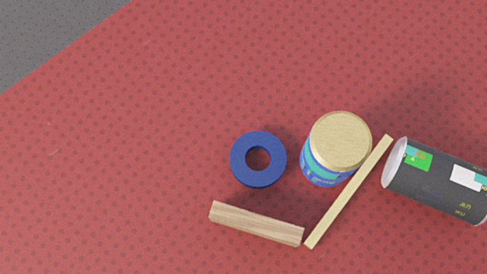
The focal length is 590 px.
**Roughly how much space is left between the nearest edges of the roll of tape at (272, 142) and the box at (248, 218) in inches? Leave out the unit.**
1.3

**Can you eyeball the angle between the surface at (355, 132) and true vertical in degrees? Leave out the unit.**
90

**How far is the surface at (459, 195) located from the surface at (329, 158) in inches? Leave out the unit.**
6.6

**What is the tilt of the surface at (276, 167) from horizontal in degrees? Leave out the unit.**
0

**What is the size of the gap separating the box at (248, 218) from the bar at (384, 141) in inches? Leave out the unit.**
0.3

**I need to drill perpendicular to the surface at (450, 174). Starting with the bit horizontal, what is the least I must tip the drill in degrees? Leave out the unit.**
86

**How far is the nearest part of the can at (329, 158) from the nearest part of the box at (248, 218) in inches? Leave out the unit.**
2.4

